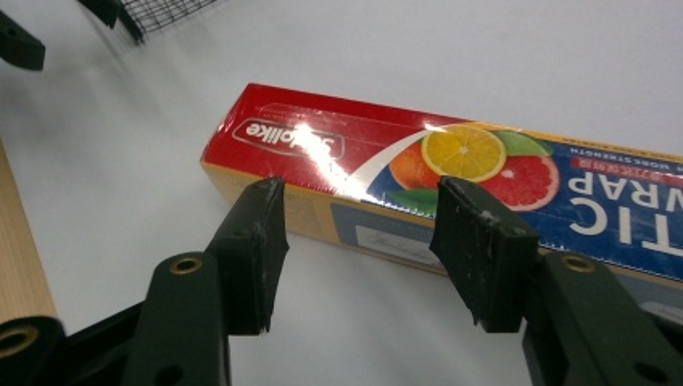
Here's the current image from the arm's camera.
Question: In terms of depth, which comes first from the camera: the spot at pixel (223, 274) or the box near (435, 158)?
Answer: spot at pixel (223, 274)

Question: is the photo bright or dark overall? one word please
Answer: bright

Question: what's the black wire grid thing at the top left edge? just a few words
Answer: part of a black mesh item

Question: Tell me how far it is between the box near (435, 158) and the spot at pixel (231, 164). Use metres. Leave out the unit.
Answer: 0.088

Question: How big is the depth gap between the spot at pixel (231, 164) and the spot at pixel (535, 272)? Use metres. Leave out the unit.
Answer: 0.080

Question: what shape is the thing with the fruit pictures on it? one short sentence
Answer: it's a long rectangular box.

